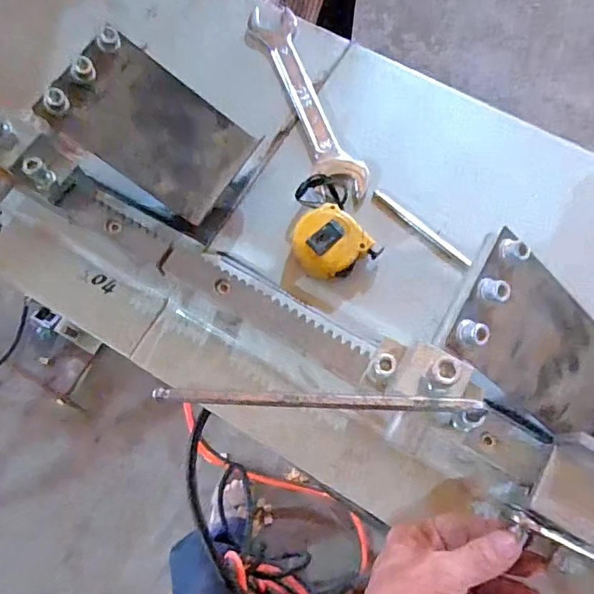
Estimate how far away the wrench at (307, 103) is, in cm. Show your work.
Opposite edges: (261, 3), (356, 204)
Physical size parallel to the image plane ≈ 22.4 cm
Apparent size = √((356 − 261)² + (204 − 3)²) = 222 px
Focal length ≈ 510 px
Depth = focal length × physical size / apparent size = 510 × 22.4 / 222 = 51.5 cm
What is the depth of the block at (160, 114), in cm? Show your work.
Opposite edges: (68, 67), (228, 187)
Physical size parallel to the image plane ≈ 16.9 cm
Apparent size = √((228 − 68)² + (187 − 67)²) = 200 px
Depth = focal length × physical size / apparent size = 510 × 16.9 / 200 = 43.1 cm
